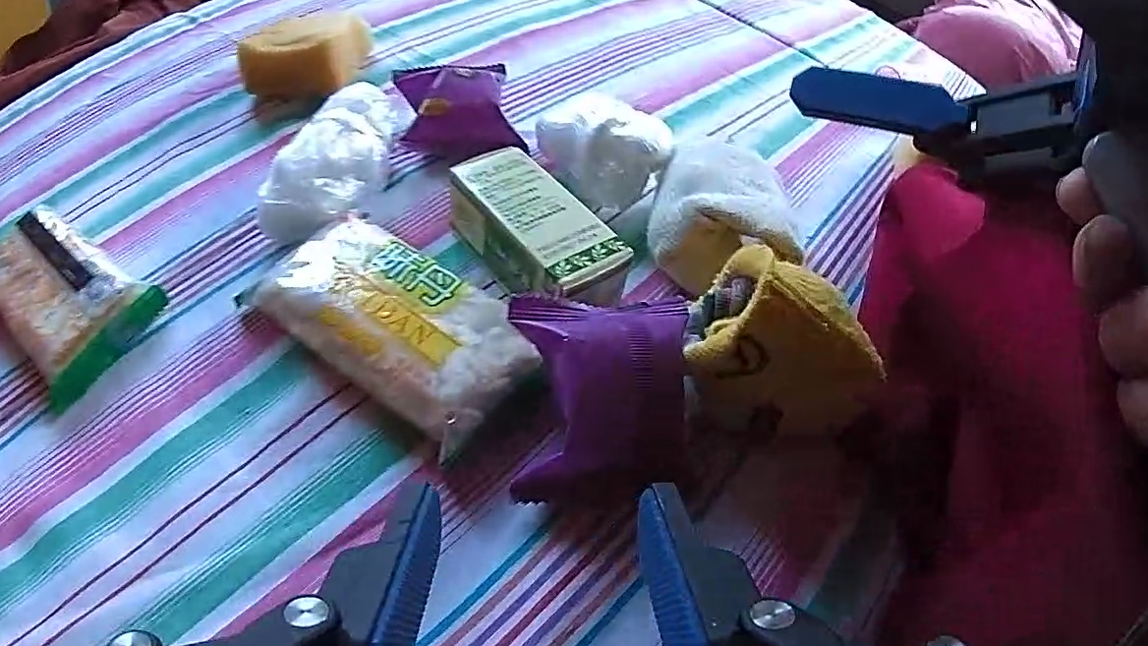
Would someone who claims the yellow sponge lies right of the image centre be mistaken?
yes
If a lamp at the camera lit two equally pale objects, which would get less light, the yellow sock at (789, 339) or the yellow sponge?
the yellow sponge
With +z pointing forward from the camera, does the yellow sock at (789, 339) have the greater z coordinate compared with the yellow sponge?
no
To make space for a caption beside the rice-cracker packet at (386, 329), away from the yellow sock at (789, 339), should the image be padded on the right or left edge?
left
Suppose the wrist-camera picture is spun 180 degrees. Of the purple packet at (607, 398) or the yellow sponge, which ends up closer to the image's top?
the purple packet
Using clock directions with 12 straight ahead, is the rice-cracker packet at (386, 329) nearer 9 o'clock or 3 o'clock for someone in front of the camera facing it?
3 o'clock
